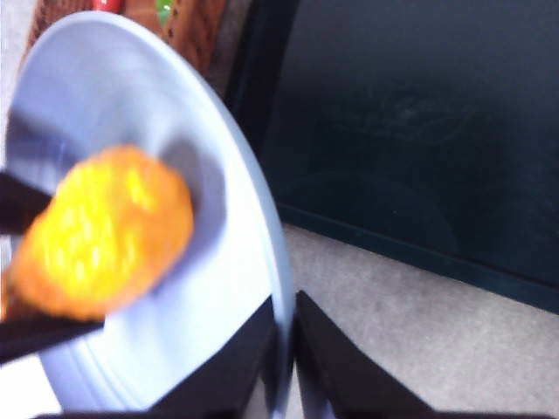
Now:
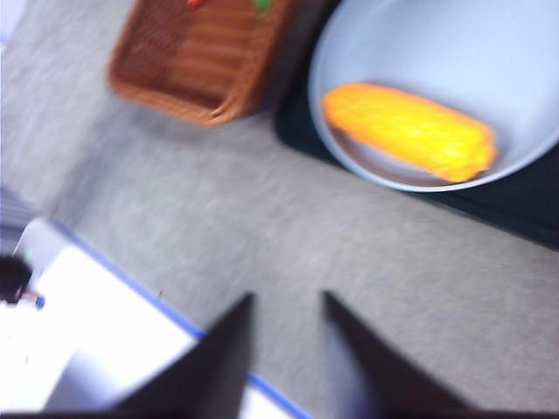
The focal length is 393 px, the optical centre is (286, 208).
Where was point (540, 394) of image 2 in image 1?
out of view
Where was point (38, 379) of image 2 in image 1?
out of view
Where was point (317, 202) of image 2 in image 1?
hidden
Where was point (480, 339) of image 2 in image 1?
out of view
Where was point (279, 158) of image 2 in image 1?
hidden
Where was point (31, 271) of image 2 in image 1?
out of view
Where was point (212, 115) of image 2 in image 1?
hidden
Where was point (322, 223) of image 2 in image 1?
hidden
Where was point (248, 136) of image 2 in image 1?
hidden
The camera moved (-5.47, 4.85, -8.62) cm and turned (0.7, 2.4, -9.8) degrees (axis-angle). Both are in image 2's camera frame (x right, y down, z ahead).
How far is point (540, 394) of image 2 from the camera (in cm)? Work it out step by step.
Match in image 1: out of view, so can't triangulate
Estimated depth ≈ 24.3 cm
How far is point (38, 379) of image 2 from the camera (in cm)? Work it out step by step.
Match in image 1: out of view, so can't triangulate
Estimated depth ≈ 45.4 cm
